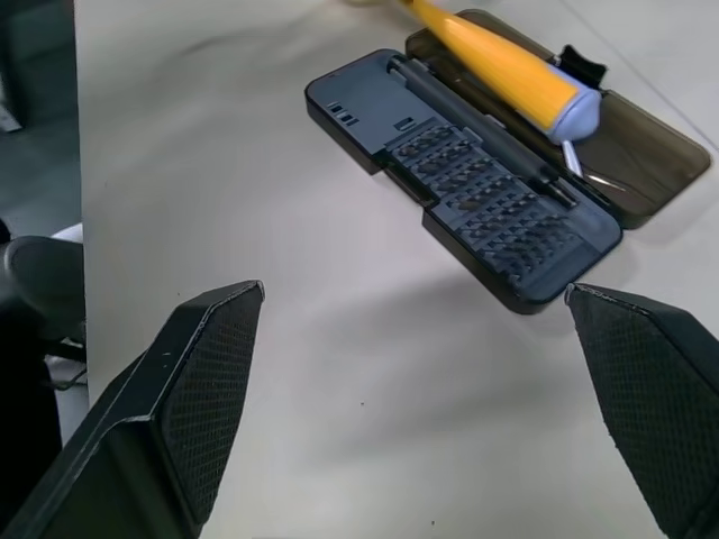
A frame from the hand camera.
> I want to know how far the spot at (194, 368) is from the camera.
approximately 7 cm
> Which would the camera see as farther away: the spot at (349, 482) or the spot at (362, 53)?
the spot at (362, 53)
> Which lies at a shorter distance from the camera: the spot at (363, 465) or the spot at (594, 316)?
the spot at (594, 316)
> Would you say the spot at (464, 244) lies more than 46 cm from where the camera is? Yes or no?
no
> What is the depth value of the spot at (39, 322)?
approximately 36 cm
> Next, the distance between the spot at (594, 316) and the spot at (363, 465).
approximately 13 cm
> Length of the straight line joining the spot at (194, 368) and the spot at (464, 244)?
approximately 19 cm
